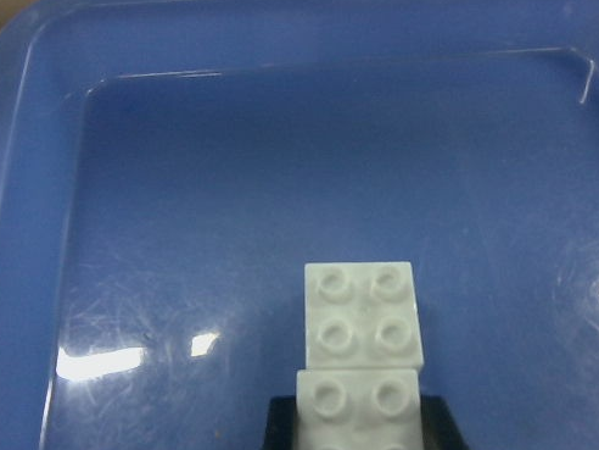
Measure the width of the block at (359, 304) from the image. No need to be exact.

About 31 millimeters.

From this vantage point, how far off is the block at (359, 304)? No need to be exact.

About 161 millimeters.

